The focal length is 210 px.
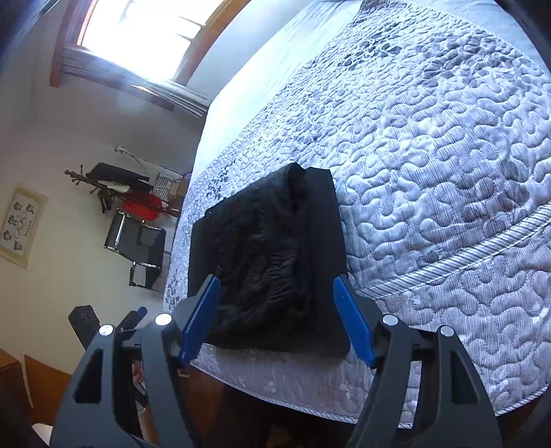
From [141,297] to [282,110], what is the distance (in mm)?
2407

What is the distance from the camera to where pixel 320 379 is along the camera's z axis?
0.204m

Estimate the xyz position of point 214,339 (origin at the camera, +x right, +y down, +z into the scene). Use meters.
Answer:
(-0.094, 0.168, 0.275)

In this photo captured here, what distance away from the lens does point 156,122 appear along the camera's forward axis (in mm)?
2067

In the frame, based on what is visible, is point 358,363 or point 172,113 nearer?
point 358,363

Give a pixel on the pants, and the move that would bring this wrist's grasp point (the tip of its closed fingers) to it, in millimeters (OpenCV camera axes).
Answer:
(268, 248), offset (-10, -15, 82)

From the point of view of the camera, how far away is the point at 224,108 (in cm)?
112.0

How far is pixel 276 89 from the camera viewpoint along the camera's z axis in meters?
0.625

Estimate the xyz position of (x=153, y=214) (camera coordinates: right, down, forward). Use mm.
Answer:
(-1461, -142, 2199)

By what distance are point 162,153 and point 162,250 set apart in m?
1.474

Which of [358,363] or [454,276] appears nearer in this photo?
[454,276]

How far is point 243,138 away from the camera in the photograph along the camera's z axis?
68.2cm

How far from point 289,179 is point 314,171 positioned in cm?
5.1

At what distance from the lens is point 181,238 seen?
85.2 cm

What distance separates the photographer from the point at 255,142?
0.574 m

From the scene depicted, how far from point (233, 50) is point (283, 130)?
5.826 feet

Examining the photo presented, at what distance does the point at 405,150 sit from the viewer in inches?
7.68

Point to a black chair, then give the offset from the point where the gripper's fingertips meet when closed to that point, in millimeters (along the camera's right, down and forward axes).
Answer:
[141, 244], offset (-1468, 151, 1819)

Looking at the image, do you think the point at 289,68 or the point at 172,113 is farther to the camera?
the point at 172,113
